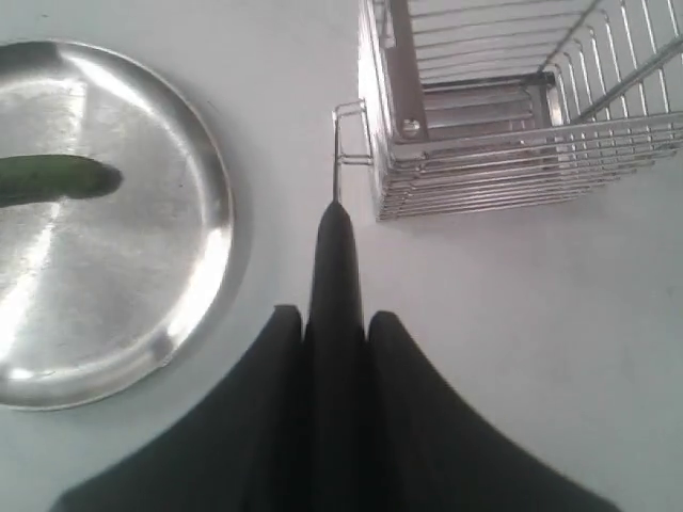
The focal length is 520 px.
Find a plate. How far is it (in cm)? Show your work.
Pixel: (112, 276)
Edge pixels: (116, 53), (116, 390)
Size in the image = 390 - 53 = 337 px
Physical size ≈ 26.4 cm
Distance from the camera = focal length · physical size / size in the image = 520 · 26.4 / 337 = 40.7 cm
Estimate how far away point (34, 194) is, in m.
0.406
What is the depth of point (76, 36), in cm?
43.3
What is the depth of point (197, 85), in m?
0.427
